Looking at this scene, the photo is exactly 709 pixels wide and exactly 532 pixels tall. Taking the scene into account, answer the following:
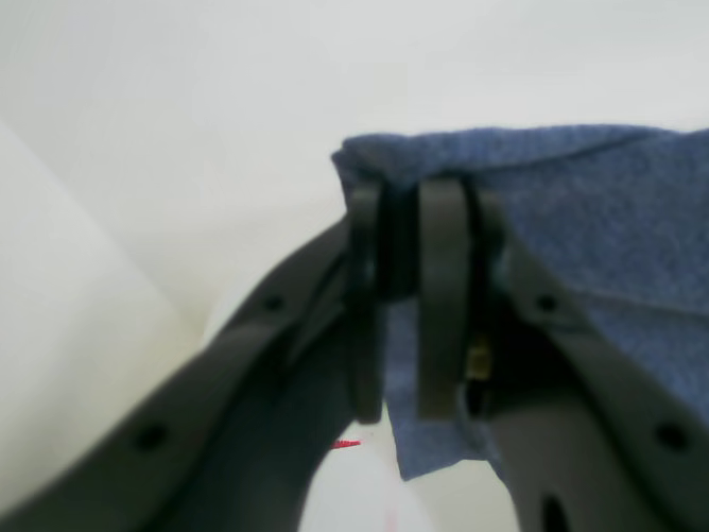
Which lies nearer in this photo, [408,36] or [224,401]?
[224,401]

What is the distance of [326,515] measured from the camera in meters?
0.436

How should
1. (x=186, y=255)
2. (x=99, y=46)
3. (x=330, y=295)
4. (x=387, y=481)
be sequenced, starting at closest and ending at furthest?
(x=330, y=295)
(x=387, y=481)
(x=99, y=46)
(x=186, y=255)

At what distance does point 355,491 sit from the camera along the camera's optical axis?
44.1cm

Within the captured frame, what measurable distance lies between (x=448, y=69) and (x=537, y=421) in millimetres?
518

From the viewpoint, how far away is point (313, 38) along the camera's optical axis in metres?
0.548

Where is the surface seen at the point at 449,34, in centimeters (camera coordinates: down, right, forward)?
(-21.6, 9.0, 52.5)

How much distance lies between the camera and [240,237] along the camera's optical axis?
2.443ft

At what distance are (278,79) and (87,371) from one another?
1.364ft

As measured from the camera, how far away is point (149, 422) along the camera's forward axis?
67mm

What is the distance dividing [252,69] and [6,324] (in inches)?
14.53

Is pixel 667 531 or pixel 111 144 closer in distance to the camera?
pixel 667 531

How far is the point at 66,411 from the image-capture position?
694mm

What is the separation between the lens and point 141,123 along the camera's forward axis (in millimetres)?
646

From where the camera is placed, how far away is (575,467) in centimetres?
7.0

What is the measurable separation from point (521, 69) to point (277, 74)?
0.790 feet

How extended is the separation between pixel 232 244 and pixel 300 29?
0.305m

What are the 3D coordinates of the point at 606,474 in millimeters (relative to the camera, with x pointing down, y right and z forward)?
(23, 28, 62)

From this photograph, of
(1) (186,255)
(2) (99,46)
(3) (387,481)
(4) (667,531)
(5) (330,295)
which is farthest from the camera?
(1) (186,255)

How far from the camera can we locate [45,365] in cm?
67.9

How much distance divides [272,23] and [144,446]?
54.1 centimetres

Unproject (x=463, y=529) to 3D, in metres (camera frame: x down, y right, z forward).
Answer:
(0.178, 0.075, 0.390)
